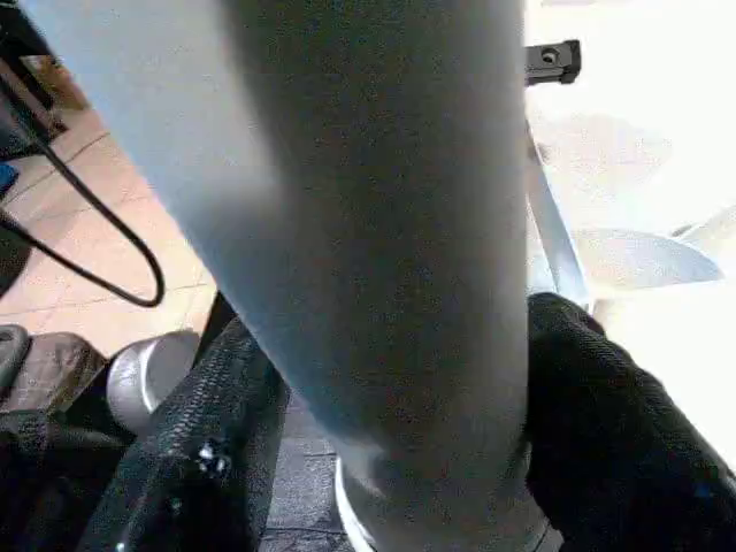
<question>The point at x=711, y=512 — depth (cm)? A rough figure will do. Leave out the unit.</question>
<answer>6</answer>
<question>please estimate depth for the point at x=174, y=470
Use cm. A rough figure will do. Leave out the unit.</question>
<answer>6</answer>
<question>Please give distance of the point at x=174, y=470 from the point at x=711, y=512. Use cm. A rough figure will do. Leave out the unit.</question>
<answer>7</answer>
